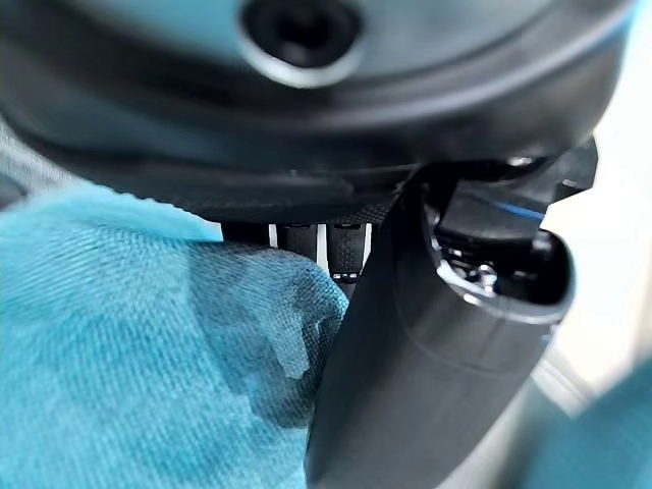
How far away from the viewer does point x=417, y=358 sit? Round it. 6 cm
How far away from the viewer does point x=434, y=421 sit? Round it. 7 cm
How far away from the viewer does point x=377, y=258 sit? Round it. 7 cm
